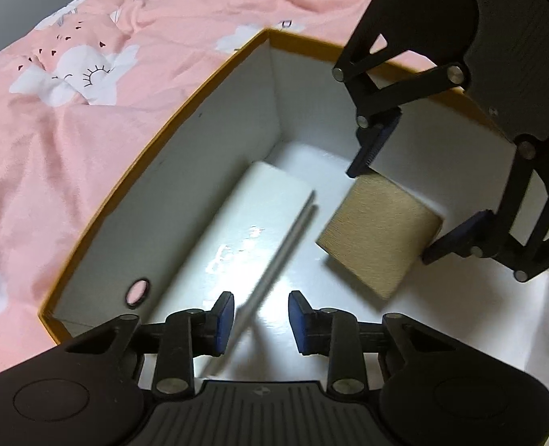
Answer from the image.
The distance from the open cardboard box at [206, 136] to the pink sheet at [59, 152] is 6.0 inches.
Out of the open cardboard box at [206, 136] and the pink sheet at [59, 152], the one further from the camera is the pink sheet.
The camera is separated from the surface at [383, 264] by 6.8 inches.
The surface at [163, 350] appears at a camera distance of 2.9 inches.
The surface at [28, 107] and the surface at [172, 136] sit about 9.8 inches from each other.
